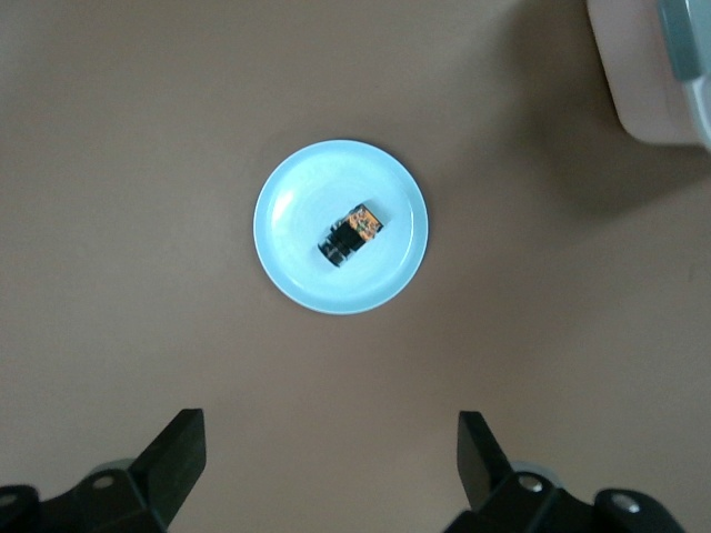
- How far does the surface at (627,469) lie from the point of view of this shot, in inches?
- 22.1 in.
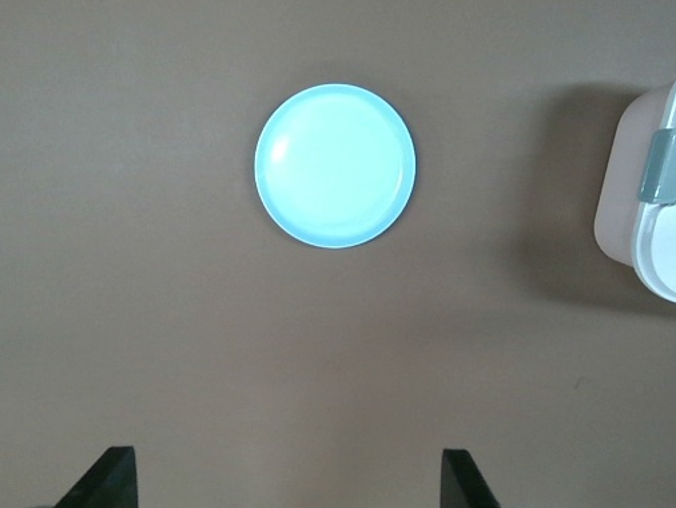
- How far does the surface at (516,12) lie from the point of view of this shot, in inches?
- 23.6 in.
